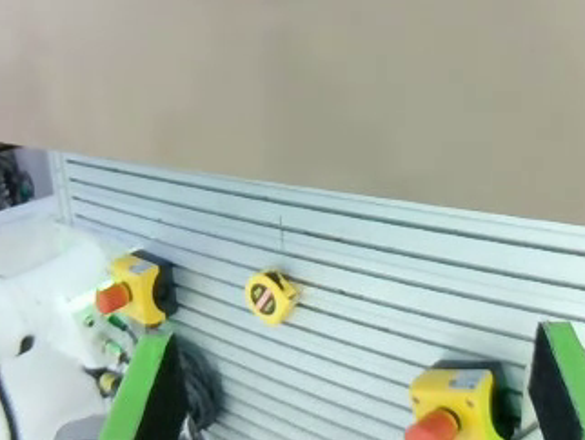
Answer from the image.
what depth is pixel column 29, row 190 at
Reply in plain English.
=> From where the picture was taken, pixel column 29, row 190 is about 308.2 cm away.
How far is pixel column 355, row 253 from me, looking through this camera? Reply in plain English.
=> Seen from the camera, pixel column 355, row 253 lies at a depth of 66.6 cm.
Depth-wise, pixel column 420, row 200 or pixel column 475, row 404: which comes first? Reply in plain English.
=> Of pixel column 420, row 200 and pixel column 475, row 404, the lower depth value goes to pixel column 420, row 200.
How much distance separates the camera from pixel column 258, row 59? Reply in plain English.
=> Pixel column 258, row 59 has a depth from the camera of 48.4 cm.
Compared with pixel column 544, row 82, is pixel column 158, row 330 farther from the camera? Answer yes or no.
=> Yes
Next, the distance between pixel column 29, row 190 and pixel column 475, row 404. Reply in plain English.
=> As the crow flies, pixel column 29, row 190 to pixel column 475, row 404 is 293.1 cm.
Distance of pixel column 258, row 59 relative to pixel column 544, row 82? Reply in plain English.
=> The straight-line distance between pixel column 544, row 82 and pixel column 258, row 59 is 22.1 cm.
